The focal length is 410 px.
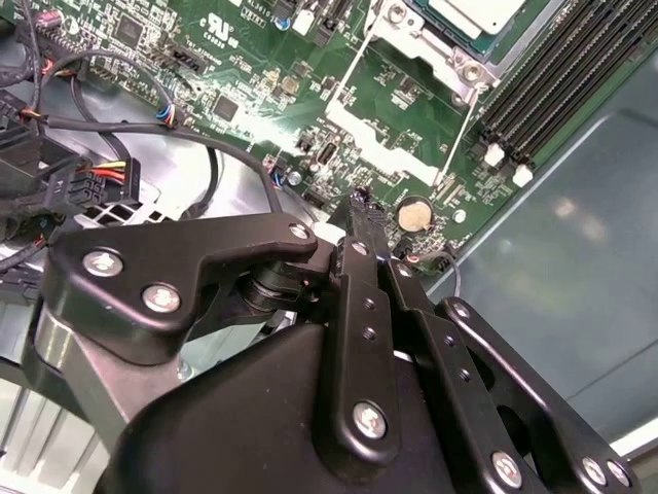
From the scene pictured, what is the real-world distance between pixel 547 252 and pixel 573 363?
105 mm

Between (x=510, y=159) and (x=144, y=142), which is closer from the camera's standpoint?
(x=510, y=159)

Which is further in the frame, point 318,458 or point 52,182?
point 52,182

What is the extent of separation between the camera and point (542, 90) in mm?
204

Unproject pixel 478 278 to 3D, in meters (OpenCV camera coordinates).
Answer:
(0.086, 0.019, 0.232)

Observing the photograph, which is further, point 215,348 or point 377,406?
point 215,348

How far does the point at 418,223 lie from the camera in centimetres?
24.3

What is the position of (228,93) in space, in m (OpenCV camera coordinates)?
(-0.053, -0.081, 0.216)

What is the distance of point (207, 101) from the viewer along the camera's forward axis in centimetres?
21.9

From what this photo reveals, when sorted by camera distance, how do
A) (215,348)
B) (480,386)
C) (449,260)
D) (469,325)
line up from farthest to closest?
(449,260), (215,348), (469,325), (480,386)

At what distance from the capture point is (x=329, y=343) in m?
0.082

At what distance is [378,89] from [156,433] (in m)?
0.196

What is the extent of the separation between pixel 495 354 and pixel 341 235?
63 millimetres

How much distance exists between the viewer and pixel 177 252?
0.082 m

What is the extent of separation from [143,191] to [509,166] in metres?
0.219

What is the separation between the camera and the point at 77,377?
0.068 m

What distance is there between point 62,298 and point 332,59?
0.179m

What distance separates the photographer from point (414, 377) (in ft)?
0.297

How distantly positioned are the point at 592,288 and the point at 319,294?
0.186 metres

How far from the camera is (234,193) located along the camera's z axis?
10.24 inches

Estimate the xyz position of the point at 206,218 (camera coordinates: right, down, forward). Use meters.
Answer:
(-0.029, -0.006, 0.099)

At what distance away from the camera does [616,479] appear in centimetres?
8.3

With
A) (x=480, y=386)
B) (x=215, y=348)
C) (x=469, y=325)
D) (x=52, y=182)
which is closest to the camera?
(x=480, y=386)
